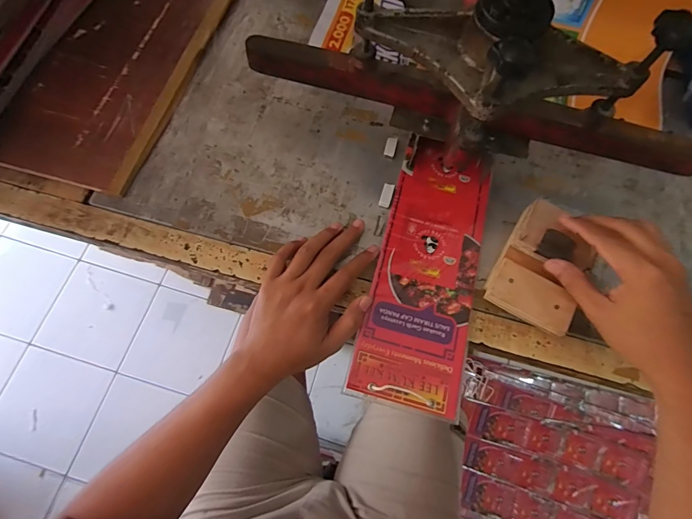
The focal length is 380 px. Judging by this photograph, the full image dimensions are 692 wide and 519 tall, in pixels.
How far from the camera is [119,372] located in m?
1.22

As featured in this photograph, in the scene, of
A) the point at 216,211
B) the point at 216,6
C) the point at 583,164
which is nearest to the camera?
the point at 216,211

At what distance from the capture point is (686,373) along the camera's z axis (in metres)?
0.29

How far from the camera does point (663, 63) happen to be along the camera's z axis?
0.53 metres

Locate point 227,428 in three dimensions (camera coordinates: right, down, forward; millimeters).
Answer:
(-124, 177, 397)

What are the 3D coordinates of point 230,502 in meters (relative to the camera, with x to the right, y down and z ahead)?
(-0.156, 0.328, 0.510)

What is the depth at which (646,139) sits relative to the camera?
37.8 cm

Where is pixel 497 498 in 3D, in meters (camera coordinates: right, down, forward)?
(0.448, 0.709, 1.120)

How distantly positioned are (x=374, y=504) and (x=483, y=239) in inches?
14.89

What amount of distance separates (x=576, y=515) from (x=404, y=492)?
0.93 metres

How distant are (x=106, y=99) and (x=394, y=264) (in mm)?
395

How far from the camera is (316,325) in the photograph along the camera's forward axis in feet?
1.20

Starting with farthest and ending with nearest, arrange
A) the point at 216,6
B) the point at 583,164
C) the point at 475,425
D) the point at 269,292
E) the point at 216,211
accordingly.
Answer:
the point at 475,425 > the point at 216,6 > the point at 583,164 > the point at 216,211 > the point at 269,292

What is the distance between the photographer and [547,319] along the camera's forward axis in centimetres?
36.1

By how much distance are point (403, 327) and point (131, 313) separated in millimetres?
1200

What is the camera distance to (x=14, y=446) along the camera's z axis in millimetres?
1160

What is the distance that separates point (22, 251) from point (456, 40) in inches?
68.33

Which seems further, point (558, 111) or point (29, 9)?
point (29, 9)

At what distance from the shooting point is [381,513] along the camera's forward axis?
0.49 meters

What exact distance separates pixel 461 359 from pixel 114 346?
1.26 metres

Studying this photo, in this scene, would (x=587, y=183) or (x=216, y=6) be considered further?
(x=216, y=6)

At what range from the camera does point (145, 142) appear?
0.44 metres
